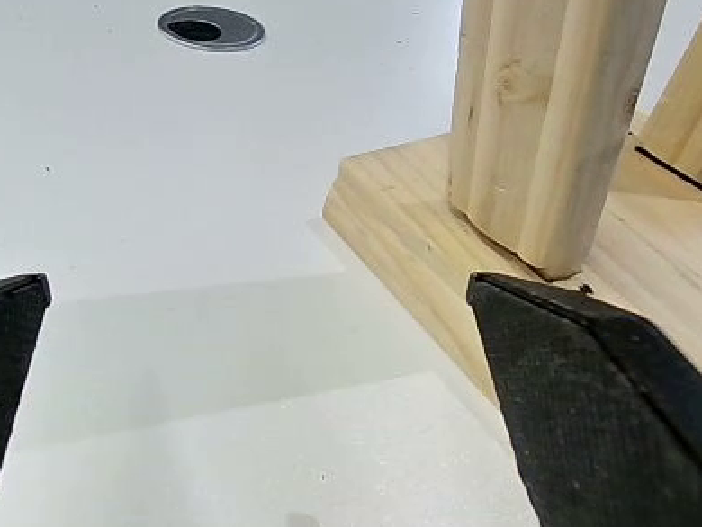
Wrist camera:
Which of these is closer to the viewer: the board located at <697, 288> or pixel <130, 22>? The board located at <697, 288>.
Which is nearer to the camera, would you say: pixel <278, 310> or pixel <607, 132>? Pixel <607, 132>.
what's the real distance the board located at <697, 288> to pixel <515, 295> 12.7cm.
How far into the scene is pixel <256, 245>, counting from the camera? 19.4cm.
Could you tell me how far apart pixel <499, 331> and pixel <256, 245> really are? 11.6cm.
